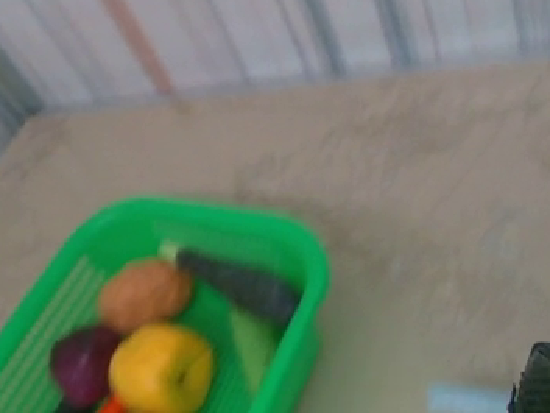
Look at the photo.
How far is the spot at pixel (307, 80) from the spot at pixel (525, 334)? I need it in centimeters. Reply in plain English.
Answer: About 42.4 centimetres.
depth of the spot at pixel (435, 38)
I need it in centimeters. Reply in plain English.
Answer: Roughly 68.6 centimetres.
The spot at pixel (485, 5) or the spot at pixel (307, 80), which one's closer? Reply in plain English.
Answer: The spot at pixel (485, 5) sits closer.
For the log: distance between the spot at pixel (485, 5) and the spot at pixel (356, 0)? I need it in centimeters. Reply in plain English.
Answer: The distance is about 13.4 centimetres.
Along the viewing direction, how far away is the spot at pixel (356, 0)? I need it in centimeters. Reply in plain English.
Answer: That's 67.7 centimetres.
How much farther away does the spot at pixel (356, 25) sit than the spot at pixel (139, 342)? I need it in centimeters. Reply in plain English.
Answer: Roughly 22.3 centimetres.
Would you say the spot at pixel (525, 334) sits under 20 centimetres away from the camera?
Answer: no
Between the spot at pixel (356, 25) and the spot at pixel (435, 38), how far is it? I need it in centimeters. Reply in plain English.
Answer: It comes to 8.9 centimetres.
